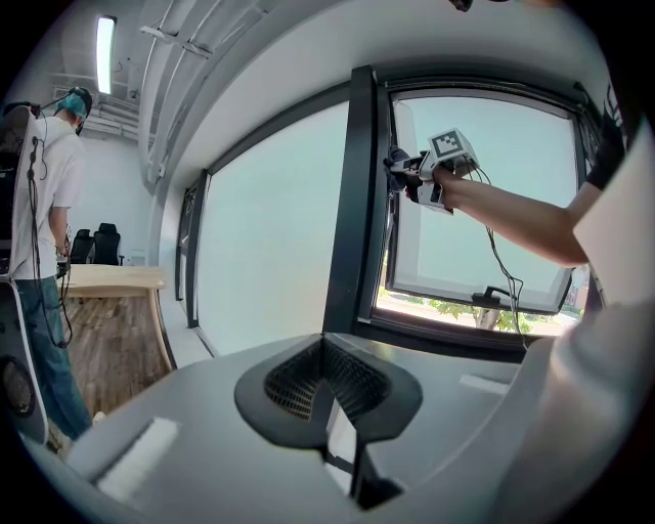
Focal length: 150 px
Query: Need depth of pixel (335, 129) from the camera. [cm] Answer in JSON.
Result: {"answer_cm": 54.6}
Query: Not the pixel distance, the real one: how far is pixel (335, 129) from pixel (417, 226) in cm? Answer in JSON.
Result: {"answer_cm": 53.2}
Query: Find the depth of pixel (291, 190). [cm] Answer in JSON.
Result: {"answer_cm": 65.9}
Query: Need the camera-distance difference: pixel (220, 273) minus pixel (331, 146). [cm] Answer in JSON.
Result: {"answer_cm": 44.3}
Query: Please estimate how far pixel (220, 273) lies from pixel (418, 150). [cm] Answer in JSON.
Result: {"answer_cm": 132.9}
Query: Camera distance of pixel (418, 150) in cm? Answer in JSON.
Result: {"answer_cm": 44.1}
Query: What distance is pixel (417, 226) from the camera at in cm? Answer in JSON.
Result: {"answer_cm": 52.4}
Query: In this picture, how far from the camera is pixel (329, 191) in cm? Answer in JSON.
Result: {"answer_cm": 55.8}
